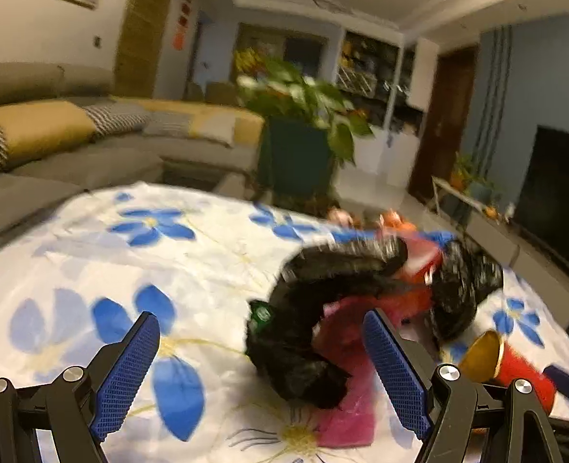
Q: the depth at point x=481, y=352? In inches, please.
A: 6.7 inches
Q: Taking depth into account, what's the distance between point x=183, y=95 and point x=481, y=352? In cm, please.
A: 474.8 centimetres
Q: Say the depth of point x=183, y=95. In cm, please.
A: 402.6 centimetres
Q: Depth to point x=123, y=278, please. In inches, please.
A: 7.9 inches
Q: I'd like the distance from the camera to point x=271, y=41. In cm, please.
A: 430.0 centimetres
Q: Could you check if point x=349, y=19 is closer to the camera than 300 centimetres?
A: no
